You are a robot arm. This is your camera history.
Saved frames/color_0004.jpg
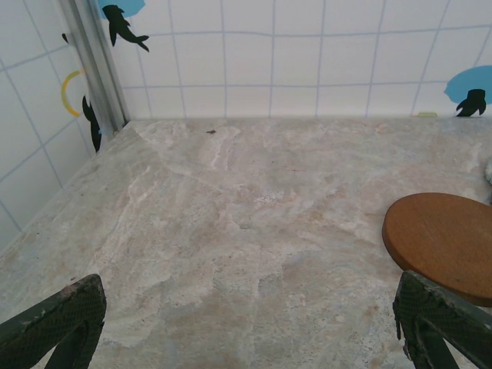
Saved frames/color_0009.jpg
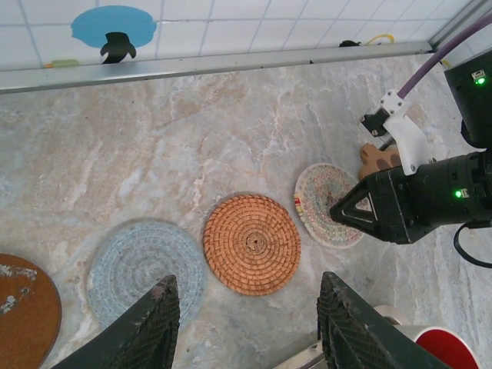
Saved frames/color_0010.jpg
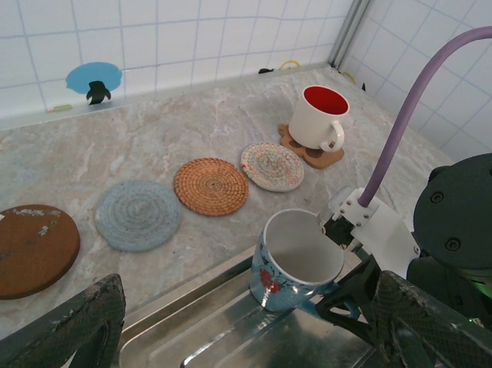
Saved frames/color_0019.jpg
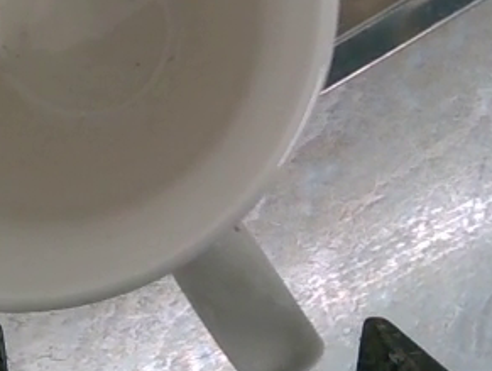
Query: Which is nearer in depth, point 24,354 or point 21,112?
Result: Point 21,112
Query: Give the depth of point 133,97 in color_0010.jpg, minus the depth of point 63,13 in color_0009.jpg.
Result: 26.9 centimeters
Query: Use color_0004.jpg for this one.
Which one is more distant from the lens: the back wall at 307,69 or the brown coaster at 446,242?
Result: The back wall
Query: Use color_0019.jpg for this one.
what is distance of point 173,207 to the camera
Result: 9.5 centimeters
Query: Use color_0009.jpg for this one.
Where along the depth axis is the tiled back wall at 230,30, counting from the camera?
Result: 40.6 centimeters
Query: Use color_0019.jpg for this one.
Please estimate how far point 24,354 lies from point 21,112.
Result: 7.4 centimeters
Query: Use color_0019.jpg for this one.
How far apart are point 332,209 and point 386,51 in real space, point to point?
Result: 4.6 centimeters
